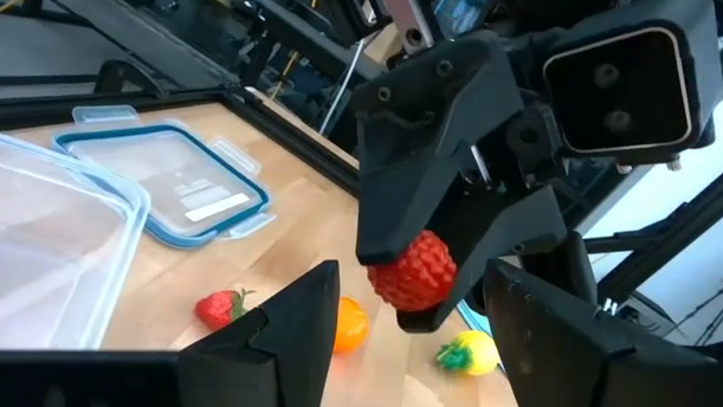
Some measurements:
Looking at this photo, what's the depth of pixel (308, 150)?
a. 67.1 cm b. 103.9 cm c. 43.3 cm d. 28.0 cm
a. 67.1 cm
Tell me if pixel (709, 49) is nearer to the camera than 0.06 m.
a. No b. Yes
a. No
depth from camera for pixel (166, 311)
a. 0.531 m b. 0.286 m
b. 0.286 m
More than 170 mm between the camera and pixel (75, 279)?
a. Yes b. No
a. Yes
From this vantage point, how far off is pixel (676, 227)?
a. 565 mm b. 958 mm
a. 565 mm
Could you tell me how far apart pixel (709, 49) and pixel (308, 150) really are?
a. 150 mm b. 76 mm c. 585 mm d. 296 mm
c. 585 mm
